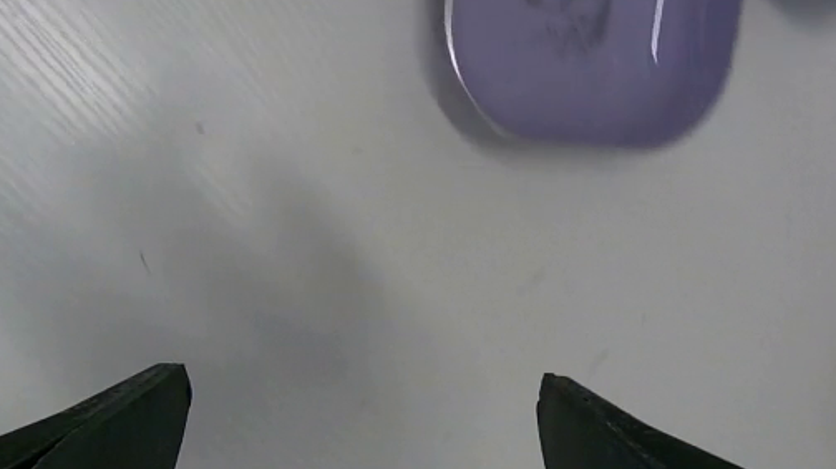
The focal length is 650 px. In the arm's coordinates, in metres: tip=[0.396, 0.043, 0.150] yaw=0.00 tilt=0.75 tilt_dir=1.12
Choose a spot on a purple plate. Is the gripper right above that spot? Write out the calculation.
Purple plate: pixel (592, 19)
Where the gripper would land: (247, 283)
Gap right in the picture ~ 0.162 m
Gap up in the picture ~ 0.118 m
Picture right, in the arm's axes = (cos(yaw), sin(yaw)) = (cos(0.00), sin(0.00)) = (1.000, 0.000)
Picture up, in the arm's axes = (-sin(yaw), cos(yaw)) = (0.000, 1.000)
Move = gap right * picture right + gap up * picture up = 0.162 * (1.000, 0.000) + 0.118 * (0.000, 1.000) = (0.162, 0.118) m
Goal = tip + move = (0.396, 0.043) + (0.162, 0.118) = (0.558, 0.161) m
Length of the move = sqrt(0.162**2 + 0.118**2) = 0.200 m
Lined up (within 0.02 m)? 0.200 >= 0.02, so no
